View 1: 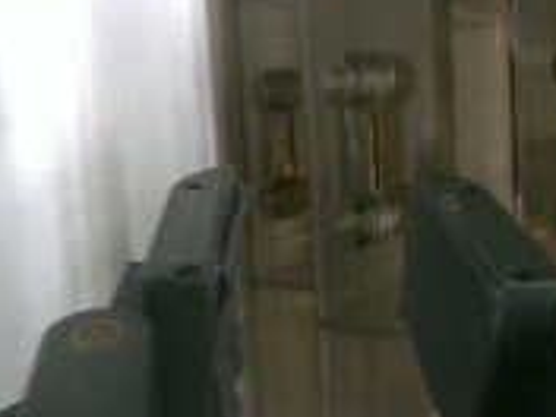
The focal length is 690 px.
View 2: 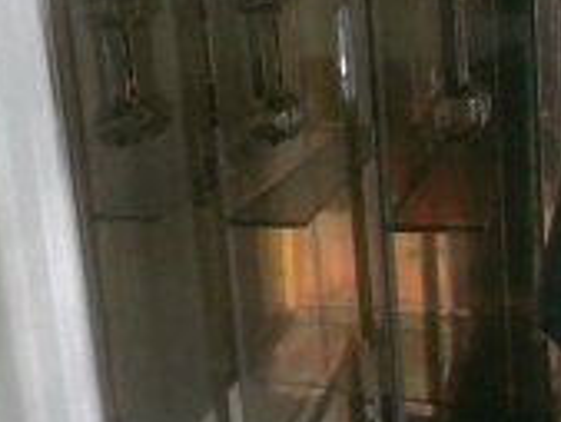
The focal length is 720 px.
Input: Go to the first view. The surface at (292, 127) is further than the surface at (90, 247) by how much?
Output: 2.3 cm
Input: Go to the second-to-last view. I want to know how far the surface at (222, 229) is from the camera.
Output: 9.2 cm
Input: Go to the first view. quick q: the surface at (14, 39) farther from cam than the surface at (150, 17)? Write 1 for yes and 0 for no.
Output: 0
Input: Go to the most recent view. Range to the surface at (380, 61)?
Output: 13.8 cm
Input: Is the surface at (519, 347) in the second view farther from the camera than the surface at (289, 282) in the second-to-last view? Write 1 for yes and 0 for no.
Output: 0
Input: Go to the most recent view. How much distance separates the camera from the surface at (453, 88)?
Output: 13.6 cm
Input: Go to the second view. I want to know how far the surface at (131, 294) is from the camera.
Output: 17.0 cm
